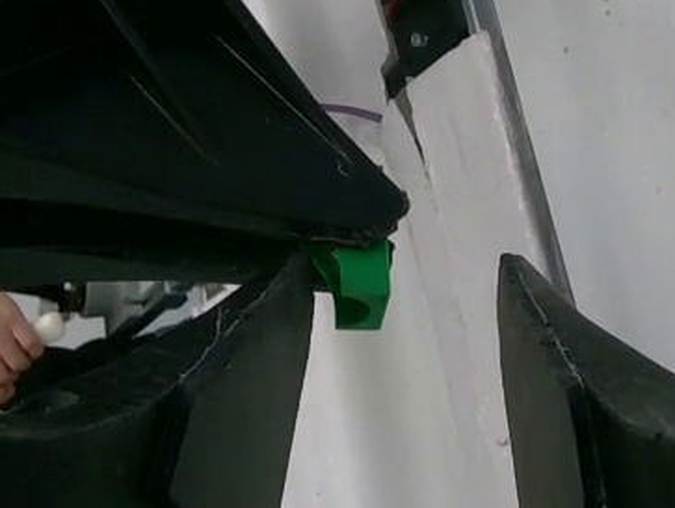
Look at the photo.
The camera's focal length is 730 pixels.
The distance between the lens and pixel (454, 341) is 51.7 cm.
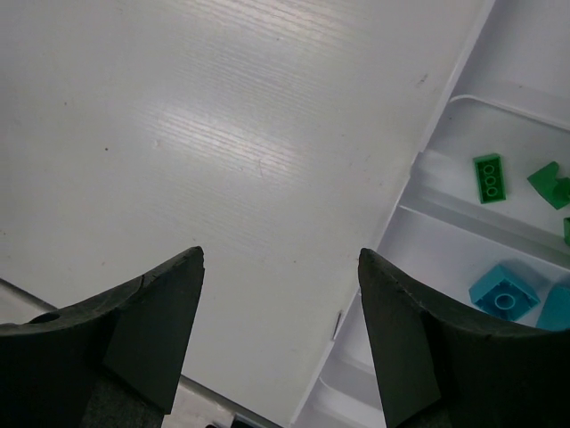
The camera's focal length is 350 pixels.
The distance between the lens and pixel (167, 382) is 10.9 cm.
